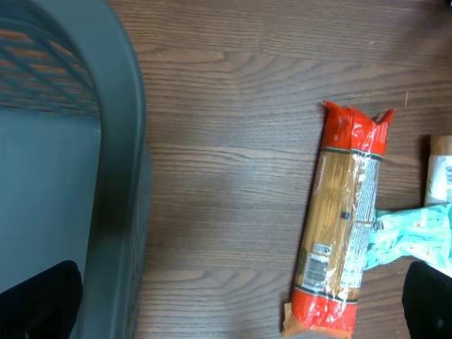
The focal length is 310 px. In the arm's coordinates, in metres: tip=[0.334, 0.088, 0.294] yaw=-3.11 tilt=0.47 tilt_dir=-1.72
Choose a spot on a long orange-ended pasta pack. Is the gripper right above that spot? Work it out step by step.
Long orange-ended pasta pack: at (321, 309)
Going straight down, the gripper lands at: (214, 197)
Gap right in the image ≈ 0.133 m
Gap up in the image ≈ -0.134 m
Image right, in the arm's axes = (cos(yaw), sin(yaw)) = (cos(-3.11), sin(-3.11)) = (-1.000, -0.032)
Image up, in the arm's axes = (-sin(yaw), cos(yaw)) = (0.032, -1.000)
Move = gap right × image right + gap up × image up = 0.133 × (-1.000, -0.032) + (-0.134) × (0.032, -1.000) = (-0.137, 0.130) m
Target = tip + move = (0.334, 0.088) + (-0.137, 0.130) = (0.197, 0.218) m
Distance to move = √((-0.137)² + 0.130²) = 0.189 m
Lined up (within 0.02 m)? 0.189 ≥ 0.02, so no
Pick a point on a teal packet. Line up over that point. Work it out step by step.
Teal packet: at (412, 232)
Going straight down, the gripper lands at: (214, 197)
Gap right in the image ≈ 0.252 m
Gap up in the image ≈ -0.040 m
Image right, in the arm's axes = (cos(yaw), sin(yaw)) = (cos(-3.11), sin(-3.11)) = (-1.000, -0.032)
Image up, in the arm's axes = (-sin(yaw), cos(yaw)) = (0.032, -1.000)
Move = gap right × image right + gap up × image up = 0.252 × (-1.000, -0.032) + (-0.040) × (0.032, -1.000) = (-0.253, 0.032) m
Target = tip + move = (0.334, 0.088) + (-0.253, 0.032) = (0.081, 0.120) m
Distance to move = √((-0.253)² + 0.032²) = 0.255 m
Already lined up (within 0.02 m)? 0.255 ≥ 0.02, so no
